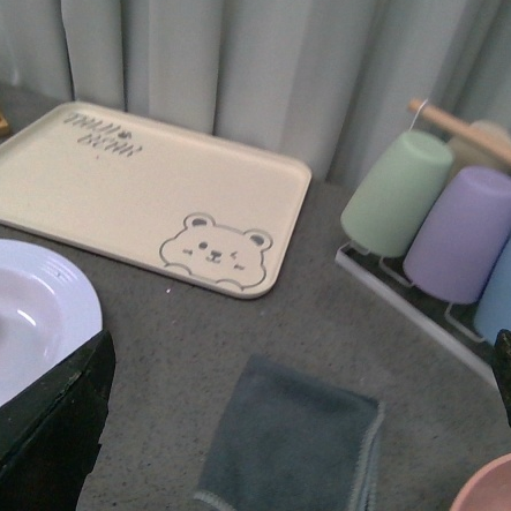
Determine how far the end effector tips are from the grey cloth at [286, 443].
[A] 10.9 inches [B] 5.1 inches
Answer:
A
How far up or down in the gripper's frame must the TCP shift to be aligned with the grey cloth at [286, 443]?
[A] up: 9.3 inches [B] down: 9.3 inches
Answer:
B
